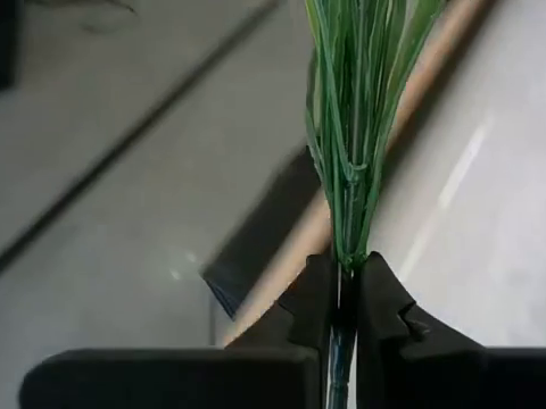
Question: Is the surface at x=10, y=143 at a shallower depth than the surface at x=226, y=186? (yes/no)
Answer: no

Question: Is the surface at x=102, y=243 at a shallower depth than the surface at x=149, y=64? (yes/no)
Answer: yes

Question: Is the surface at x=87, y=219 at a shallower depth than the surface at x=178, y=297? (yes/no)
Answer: no

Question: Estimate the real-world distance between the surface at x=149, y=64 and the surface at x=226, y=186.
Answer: about 2.5 ft

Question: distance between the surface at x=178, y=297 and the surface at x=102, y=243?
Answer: about 1.1 ft

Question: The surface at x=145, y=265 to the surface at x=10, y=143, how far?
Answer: about 2.8 ft

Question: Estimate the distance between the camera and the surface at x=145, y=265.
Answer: about 4.0 ft

